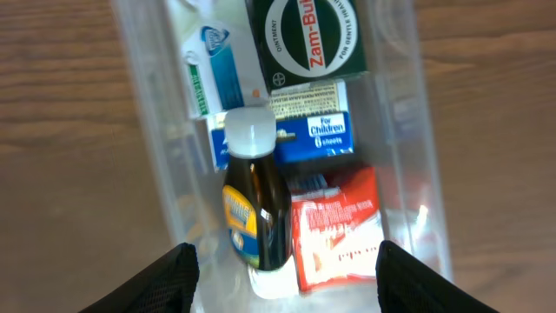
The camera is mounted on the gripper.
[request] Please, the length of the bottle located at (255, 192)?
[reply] around 10.6 centimetres
